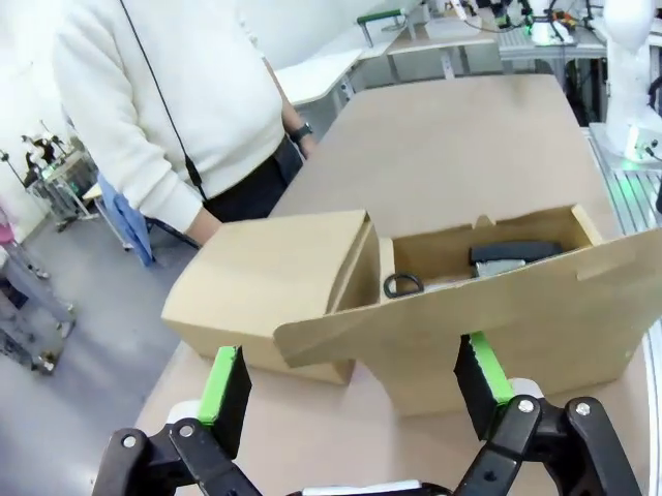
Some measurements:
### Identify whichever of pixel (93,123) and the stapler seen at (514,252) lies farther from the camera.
pixel (93,123)

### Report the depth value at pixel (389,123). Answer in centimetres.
84 centimetres

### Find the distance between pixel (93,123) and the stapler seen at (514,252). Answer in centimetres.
68 centimetres

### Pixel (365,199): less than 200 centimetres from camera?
yes

